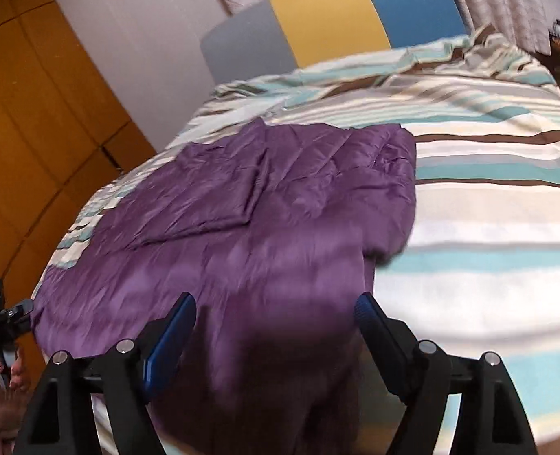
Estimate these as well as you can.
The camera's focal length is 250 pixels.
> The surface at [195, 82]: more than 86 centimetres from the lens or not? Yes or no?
yes
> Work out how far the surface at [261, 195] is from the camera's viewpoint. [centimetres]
24.8 centimetres, roughly.
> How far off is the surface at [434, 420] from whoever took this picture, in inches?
1.6 inches or so.
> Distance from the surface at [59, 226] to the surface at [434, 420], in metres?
It's about 1.618 metres.
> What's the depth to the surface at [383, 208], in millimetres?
Close to 169 millimetres.
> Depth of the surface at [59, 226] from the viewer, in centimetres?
Approximately 101.5 centimetres.
